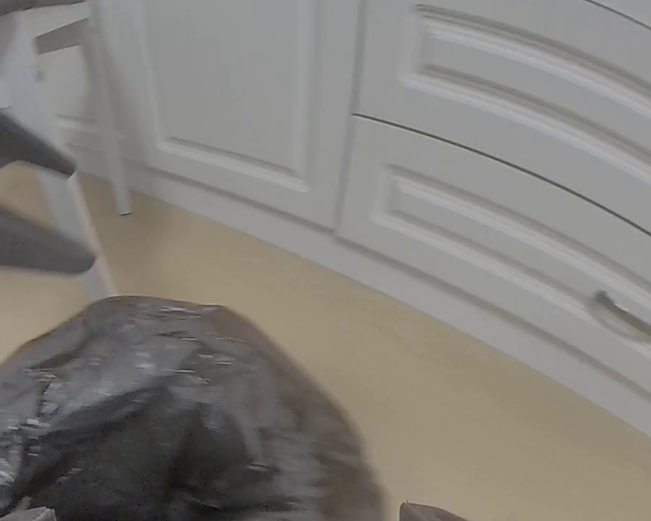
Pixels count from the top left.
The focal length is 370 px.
Q1. closer to camera: the point at column 291, row 20 or the point at column 480, row 377?
A1. The point at column 291, row 20.

Q2. Need depth of the point at column 315, row 488 from the camera. Give it in centimetres.
A2. 14.8 centimeters.

Q3. How far is the point at column 315, row 488 away from the point at column 480, row 377 in centimetres?
A3. 43.3 centimeters.

Q4. is the point at column 500, row 63 closer than 63 centimeters to the camera
Yes or no?
A4. Yes.

Q5. In this image, which is closer: the point at column 46, row 287 or the point at column 132, row 221?
A5. The point at column 46, row 287.

Q6. Give the depth of the point at column 189, row 349 relative to the camera. Give it in centimetres.
A6. 17.7 centimeters.

